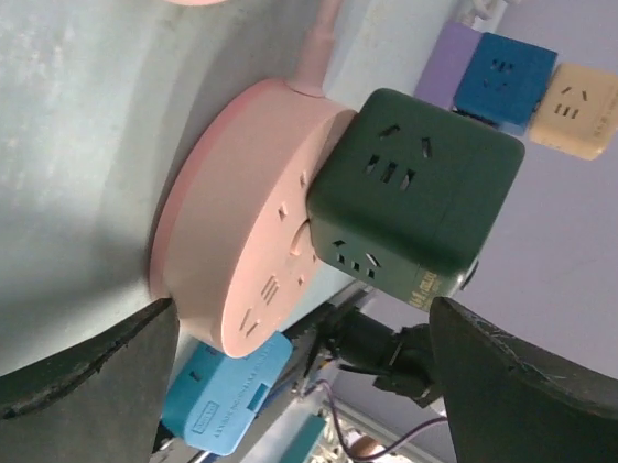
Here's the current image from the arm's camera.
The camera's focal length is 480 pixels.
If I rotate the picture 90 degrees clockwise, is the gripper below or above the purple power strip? above
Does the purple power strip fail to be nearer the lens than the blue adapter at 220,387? yes
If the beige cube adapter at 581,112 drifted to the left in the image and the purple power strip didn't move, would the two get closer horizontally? yes
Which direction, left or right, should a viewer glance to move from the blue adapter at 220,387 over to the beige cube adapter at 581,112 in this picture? right
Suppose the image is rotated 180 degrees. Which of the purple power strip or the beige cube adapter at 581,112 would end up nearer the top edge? the beige cube adapter
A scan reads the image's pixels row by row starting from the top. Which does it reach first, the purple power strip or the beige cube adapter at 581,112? the purple power strip
